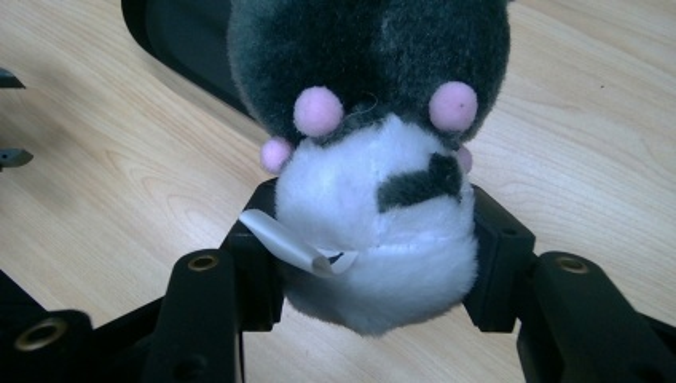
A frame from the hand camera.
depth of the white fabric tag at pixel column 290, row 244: 0.070 metres.
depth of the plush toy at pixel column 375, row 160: 0.066 metres.
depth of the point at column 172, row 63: 0.307 metres.
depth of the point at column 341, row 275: 0.070 metres.
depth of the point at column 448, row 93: 0.066 metres.
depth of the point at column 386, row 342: 0.247 metres.
